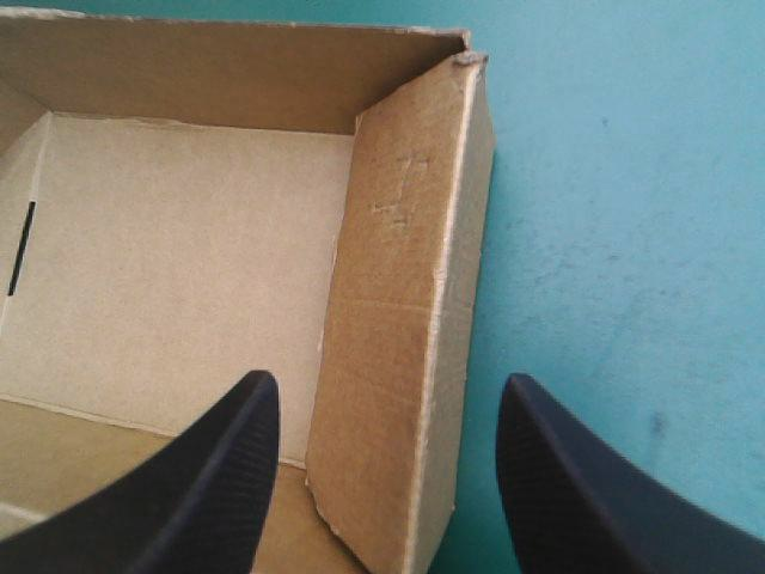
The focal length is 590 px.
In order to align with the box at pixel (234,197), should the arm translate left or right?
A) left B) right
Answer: A)
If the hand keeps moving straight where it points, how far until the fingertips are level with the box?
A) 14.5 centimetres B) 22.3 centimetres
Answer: B)
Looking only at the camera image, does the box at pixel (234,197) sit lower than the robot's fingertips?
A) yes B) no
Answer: B)
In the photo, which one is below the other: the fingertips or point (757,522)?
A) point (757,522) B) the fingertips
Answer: A)
